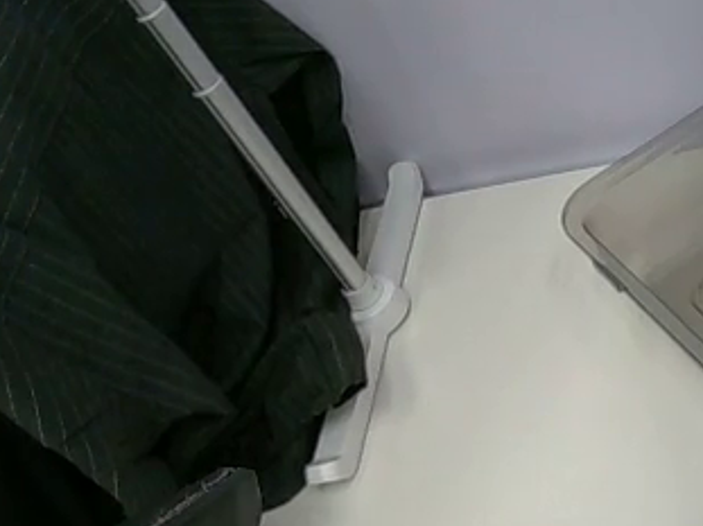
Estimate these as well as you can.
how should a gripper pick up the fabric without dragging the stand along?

pinch a loose fold away from the pole and lift slowly, checking that nothing snags on the stand.

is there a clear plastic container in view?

yes, partly at the right

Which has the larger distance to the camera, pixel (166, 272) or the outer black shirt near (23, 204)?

pixel (166, 272)

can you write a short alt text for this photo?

dark pinstriped cloth draped around a pale stand on a white surface, with part of a clear container to the right.

